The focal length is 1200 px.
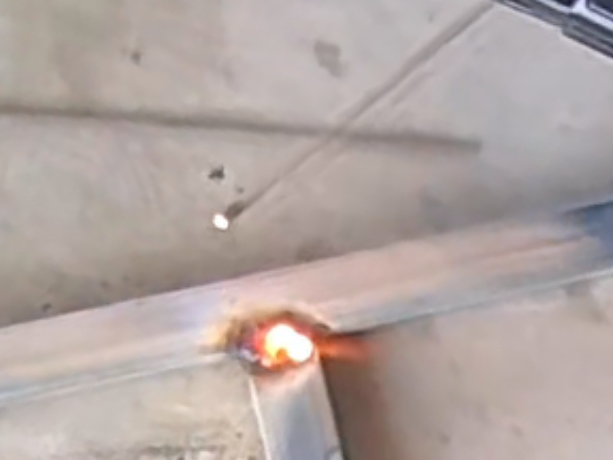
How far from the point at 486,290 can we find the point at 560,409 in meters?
0.054

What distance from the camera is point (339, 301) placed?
418mm

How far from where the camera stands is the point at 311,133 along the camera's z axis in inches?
18.06

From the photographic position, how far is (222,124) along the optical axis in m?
0.460

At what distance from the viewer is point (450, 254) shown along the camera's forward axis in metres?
0.425

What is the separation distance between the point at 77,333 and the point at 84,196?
61mm

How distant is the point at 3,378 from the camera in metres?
0.411

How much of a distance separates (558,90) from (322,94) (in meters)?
0.090

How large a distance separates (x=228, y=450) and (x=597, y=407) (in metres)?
0.134

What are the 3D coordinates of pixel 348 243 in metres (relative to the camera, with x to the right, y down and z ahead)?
(0.015, 0.005, 0.453)

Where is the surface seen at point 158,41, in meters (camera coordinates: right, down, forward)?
(-0.058, -0.074, 0.467)

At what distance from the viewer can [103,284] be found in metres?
0.445

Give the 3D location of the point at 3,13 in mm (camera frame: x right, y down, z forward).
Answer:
(-119, -85, 465)

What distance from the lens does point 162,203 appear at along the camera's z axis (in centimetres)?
45.3

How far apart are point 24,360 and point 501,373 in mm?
171

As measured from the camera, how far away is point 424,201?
459 millimetres

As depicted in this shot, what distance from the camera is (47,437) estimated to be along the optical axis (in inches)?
16.97

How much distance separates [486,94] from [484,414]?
0.120 meters
